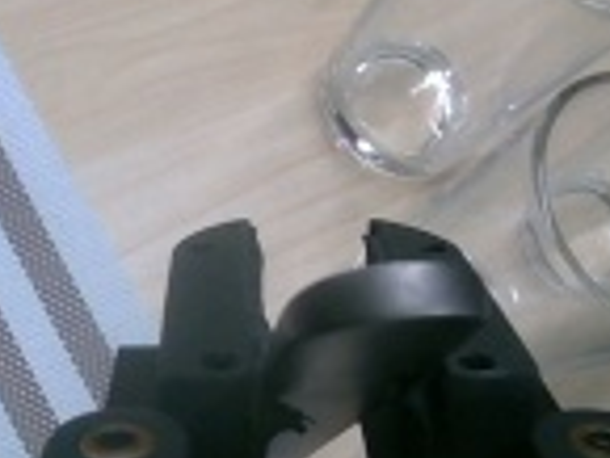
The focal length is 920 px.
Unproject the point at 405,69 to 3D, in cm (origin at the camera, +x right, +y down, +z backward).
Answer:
(2.9, -4.7, -27.2)

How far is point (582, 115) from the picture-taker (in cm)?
22.3

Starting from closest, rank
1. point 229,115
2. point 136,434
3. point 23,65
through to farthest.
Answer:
point 136,434, point 23,65, point 229,115

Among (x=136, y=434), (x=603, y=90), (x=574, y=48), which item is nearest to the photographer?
(x=136, y=434)

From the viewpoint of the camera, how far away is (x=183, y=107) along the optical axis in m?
0.29

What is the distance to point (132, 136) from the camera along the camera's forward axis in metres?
0.28

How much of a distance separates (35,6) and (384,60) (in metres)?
0.11

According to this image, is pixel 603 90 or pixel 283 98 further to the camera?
pixel 283 98

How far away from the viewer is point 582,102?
0.22 meters

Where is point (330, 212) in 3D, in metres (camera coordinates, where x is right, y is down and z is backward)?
(0.008, -0.005, -0.302)

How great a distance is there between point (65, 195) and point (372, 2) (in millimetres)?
110

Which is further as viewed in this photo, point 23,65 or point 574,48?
point 23,65

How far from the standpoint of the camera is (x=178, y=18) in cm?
30.6

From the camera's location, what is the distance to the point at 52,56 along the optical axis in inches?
11.16

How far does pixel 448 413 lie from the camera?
80 mm

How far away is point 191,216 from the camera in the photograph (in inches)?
11.12

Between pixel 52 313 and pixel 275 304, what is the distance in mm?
68

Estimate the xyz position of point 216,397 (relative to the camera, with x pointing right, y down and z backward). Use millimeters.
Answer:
(-8, 15, -79)

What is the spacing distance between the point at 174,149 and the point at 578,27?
0.410ft

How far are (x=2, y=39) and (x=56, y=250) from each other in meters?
0.07

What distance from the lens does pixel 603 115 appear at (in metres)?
0.23

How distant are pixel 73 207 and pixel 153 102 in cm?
4.6

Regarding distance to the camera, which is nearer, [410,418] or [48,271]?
[410,418]
